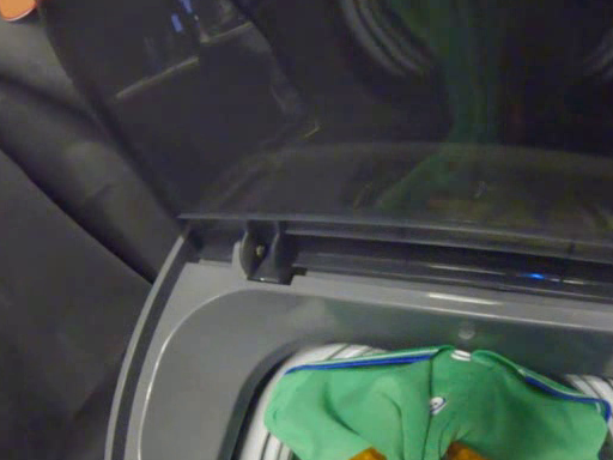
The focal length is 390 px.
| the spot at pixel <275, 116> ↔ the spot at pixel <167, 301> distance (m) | 0.150 |
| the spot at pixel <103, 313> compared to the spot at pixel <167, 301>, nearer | spot at pixel <167, 301> |
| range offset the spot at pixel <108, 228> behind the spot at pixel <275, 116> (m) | 0.702 |
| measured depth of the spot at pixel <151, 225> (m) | 0.859 |
